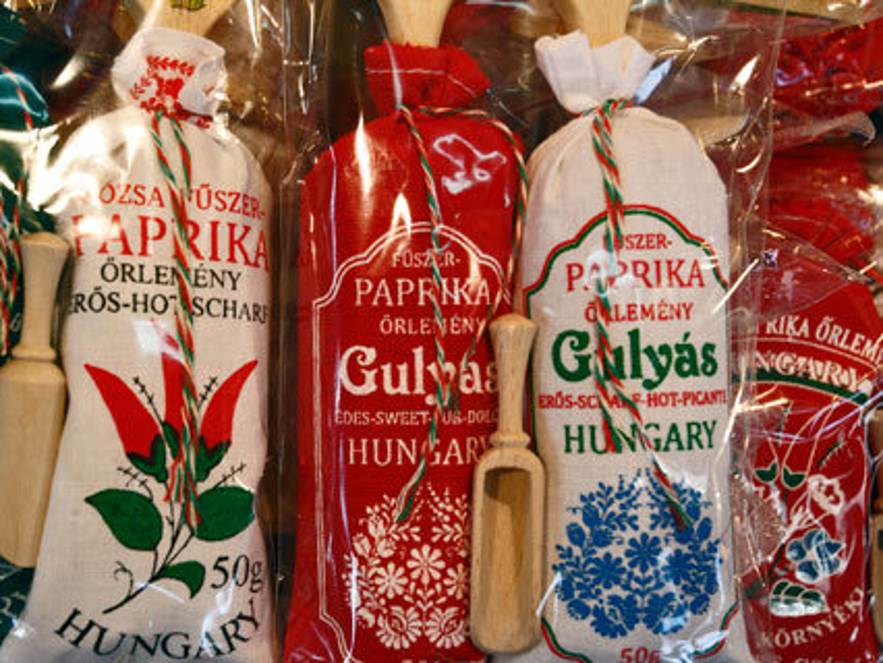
Measured end to end, the small wooden scoop located at (508, 510) is approximately 0.08 meters.
The straight-line distance between the red spice bag at edge located at (388, 380) and the paprika powder packet located at (624, 388) is 0.05 meters.
